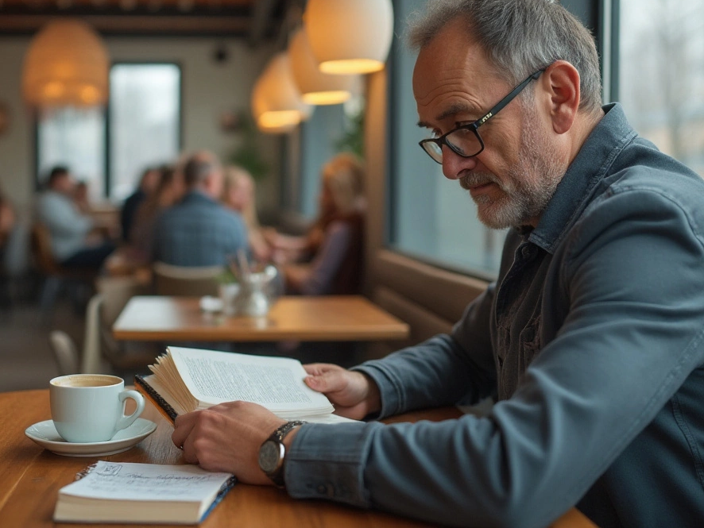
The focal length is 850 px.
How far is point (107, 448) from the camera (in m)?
1.169
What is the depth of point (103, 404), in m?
1.156
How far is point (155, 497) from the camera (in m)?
0.936
